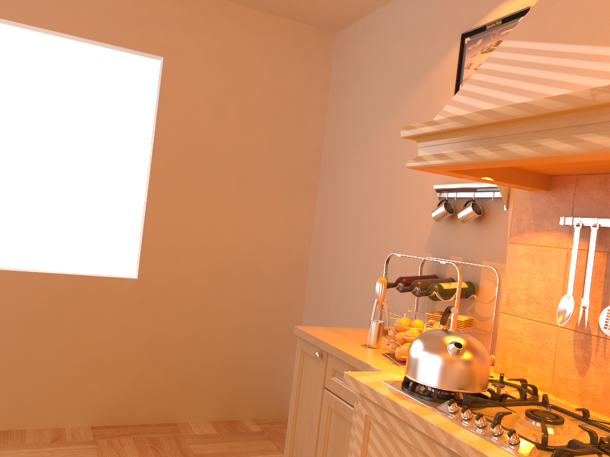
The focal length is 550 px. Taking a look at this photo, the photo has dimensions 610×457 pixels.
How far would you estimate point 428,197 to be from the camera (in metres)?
2.72

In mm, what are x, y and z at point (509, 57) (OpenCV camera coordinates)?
(581, -486, 1570)

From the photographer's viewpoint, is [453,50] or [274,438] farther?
[274,438]

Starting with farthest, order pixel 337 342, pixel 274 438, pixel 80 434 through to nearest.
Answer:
pixel 274 438 → pixel 80 434 → pixel 337 342

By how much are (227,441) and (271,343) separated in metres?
0.70

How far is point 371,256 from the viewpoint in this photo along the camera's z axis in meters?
3.14

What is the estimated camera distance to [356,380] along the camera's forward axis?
1.70 m

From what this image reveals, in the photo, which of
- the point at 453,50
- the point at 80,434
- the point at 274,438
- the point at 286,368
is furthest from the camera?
the point at 286,368

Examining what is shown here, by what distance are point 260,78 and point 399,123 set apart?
1.09 m

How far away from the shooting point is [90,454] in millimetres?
2921

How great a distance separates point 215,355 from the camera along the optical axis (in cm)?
360

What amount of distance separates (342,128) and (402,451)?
246 centimetres

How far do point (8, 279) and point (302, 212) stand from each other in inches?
72.1

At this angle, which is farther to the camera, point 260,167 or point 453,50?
point 260,167

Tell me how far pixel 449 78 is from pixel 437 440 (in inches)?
73.1

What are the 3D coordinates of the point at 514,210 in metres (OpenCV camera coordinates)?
(0.76, -0.06, 2.01)

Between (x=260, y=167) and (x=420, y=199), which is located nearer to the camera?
(x=420, y=199)

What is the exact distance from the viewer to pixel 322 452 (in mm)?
2188

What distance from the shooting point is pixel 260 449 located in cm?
324

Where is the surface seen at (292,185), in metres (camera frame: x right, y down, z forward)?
(-0.09, -0.29, 3.77)

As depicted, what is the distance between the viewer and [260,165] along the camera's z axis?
366 centimetres

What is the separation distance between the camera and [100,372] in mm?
3297

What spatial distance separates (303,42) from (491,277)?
2.22 meters
